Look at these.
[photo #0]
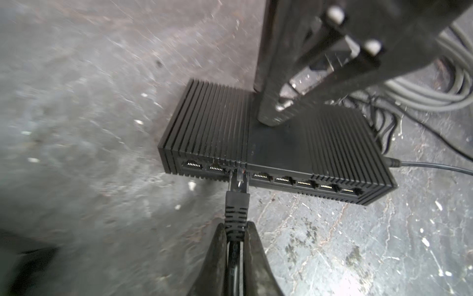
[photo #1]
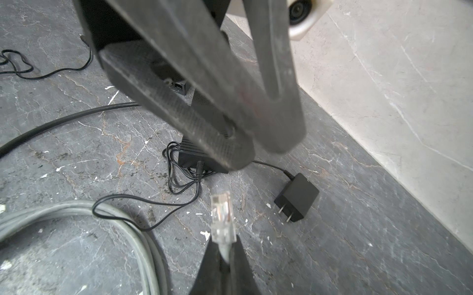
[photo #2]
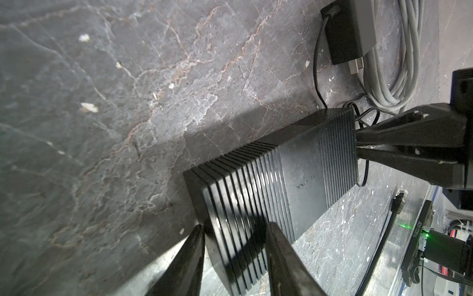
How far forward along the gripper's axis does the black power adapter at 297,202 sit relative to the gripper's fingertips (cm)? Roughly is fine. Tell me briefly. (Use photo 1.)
Around 9 cm forward.

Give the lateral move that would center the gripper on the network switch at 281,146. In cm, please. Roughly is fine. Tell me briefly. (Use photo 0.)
For the network switch at 281,146: 3 cm right.

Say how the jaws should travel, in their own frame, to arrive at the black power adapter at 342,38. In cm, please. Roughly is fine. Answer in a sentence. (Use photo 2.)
10 cm right, 10 cm up and 11 cm forward to get there.

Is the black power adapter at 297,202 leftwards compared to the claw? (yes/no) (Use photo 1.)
No

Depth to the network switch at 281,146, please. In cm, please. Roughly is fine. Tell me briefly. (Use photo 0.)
11 cm or so.

